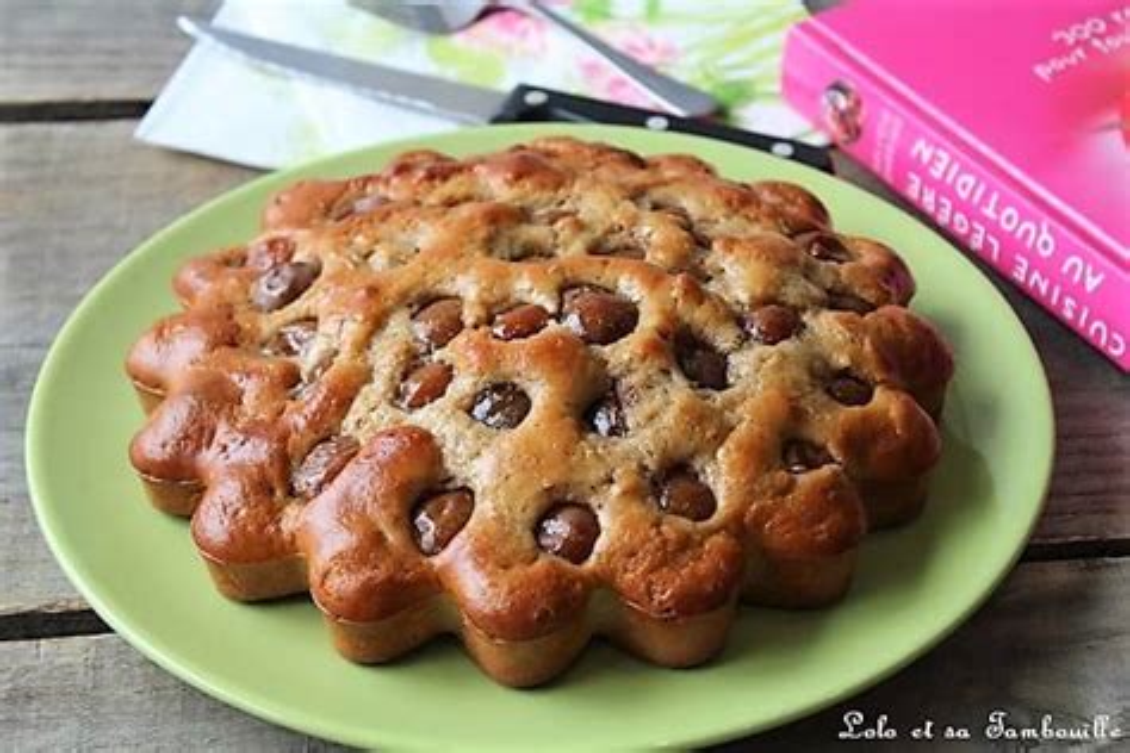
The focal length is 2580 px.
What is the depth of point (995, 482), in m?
0.701
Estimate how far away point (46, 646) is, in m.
0.702
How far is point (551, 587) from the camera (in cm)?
64.0
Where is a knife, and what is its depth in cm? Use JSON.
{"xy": [482, 98], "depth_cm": 90.6}
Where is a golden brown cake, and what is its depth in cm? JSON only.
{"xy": [537, 403], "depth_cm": 66.8}
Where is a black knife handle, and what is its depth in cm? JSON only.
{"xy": [644, 120], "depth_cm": 87.3}
